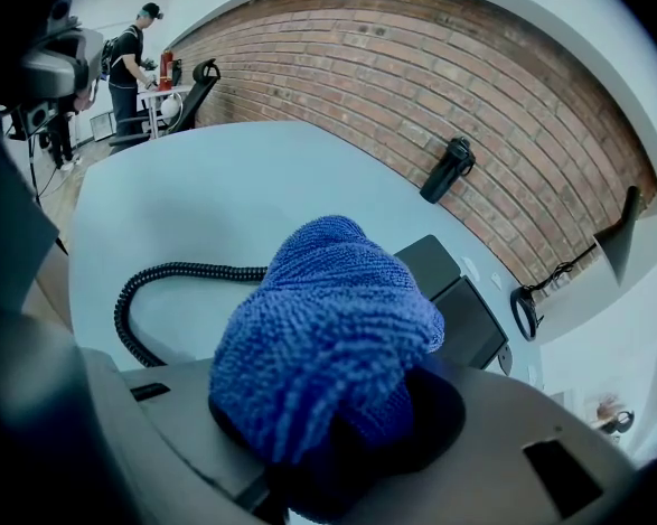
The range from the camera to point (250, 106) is 764 mm.
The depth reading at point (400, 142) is 464 mm.
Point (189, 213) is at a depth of 189 mm.
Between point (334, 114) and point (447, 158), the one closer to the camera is point (447, 158).
